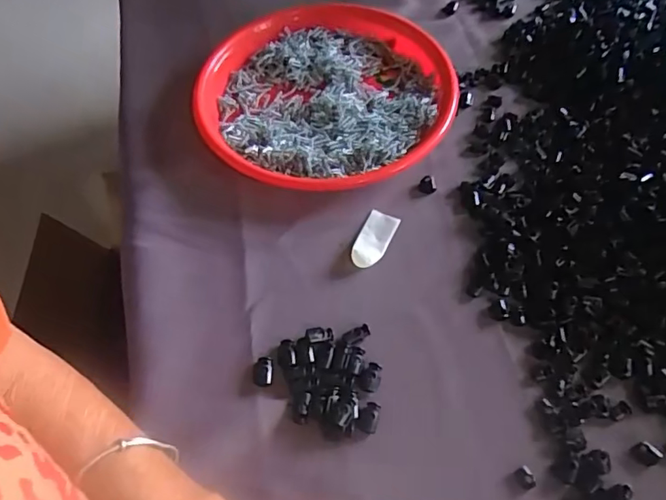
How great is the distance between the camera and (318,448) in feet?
1.121

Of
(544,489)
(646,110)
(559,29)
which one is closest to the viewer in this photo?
(544,489)

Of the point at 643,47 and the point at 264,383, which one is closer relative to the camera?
the point at 264,383

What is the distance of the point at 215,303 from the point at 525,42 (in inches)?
15.79

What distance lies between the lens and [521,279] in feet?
1.283

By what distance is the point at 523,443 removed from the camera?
334 millimetres

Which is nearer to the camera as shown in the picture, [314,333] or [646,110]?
[314,333]

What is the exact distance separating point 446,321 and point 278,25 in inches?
14.18

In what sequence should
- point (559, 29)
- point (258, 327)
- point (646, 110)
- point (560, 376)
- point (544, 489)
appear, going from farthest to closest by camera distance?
point (559, 29) > point (646, 110) > point (258, 327) > point (560, 376) > point (544, 489)

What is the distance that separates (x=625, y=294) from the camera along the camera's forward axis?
1.211ft

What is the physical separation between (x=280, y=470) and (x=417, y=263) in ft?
0.615

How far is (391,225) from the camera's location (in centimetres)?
43.4

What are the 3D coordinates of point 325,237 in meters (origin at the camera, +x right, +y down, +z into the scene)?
(-0.005, -0.009, 0.432)

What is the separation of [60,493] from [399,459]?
196 mm

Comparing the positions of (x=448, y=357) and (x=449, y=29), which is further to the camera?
(x=449, y=29)

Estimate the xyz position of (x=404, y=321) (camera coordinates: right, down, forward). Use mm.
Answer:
(55, 55, 386)

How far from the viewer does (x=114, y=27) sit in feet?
7.959

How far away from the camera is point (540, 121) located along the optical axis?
1.548 feet

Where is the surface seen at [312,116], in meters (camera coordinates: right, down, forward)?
(-0.019, -0.123, 0.491)

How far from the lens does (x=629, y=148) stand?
1.360ft

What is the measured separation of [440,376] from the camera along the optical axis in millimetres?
361

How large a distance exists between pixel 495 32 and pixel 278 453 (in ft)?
1.556

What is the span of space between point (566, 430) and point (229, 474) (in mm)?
227
